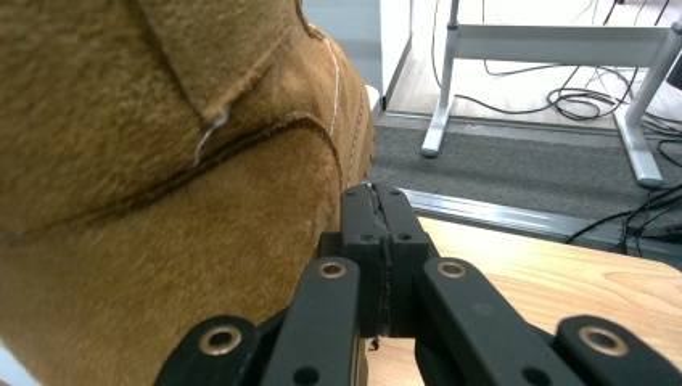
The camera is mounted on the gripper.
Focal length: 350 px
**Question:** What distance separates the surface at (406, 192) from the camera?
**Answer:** about 1.3 meters

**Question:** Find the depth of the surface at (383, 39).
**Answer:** about 1.5 meters

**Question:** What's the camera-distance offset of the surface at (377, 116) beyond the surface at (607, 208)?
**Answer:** about 0.5 meters

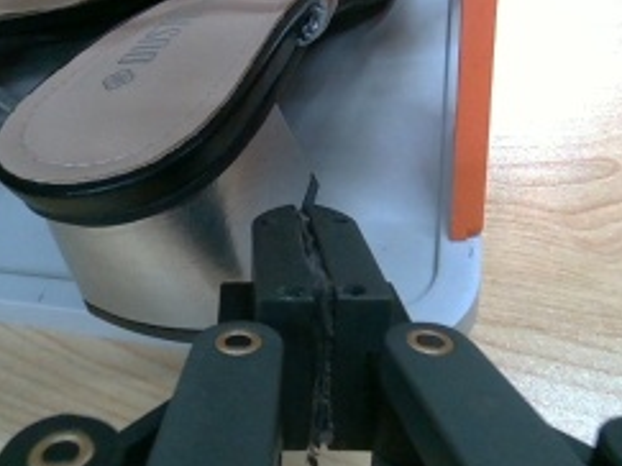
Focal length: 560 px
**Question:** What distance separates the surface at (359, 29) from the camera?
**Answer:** about 0.2 meters

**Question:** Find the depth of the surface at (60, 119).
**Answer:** about 0.1 meters

